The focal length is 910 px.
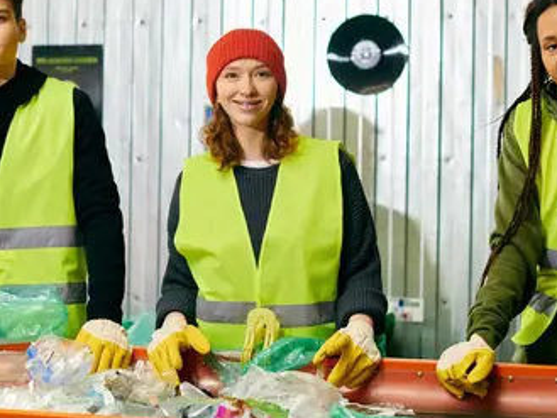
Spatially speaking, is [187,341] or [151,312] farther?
[151,312]

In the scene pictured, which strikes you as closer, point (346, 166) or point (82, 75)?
point (346, 166)

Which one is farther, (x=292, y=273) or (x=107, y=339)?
(x=292, y=273)

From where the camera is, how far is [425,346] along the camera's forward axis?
370cm

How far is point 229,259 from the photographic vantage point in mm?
2282

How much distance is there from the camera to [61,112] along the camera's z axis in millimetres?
2324

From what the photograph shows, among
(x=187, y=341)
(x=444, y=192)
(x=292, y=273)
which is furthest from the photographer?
(x=444, y=192)

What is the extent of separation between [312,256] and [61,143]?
70 centimetres

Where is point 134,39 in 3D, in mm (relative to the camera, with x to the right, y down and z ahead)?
(-618, -727, 3859)

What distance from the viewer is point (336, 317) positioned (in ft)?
7.74

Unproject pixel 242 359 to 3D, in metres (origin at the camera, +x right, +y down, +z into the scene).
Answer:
(-0.08, 0.32, 1.97)

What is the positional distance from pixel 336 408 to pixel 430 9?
104 inches

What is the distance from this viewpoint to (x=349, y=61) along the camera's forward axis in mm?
3684

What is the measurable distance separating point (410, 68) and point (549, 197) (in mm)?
1702

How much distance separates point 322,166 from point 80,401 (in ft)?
3.21

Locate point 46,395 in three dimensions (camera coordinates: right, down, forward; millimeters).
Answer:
(-416, 333, 1637)

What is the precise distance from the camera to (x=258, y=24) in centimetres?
376

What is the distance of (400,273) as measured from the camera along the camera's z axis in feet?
12.2

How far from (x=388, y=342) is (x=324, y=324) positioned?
1.34m

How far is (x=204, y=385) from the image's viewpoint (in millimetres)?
1938

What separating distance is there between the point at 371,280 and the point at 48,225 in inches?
32.8

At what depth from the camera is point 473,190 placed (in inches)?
143

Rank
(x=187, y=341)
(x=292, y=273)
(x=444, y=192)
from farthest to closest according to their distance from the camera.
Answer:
(x=444, y=192), (x=292, y=273), (x=187, y=341)
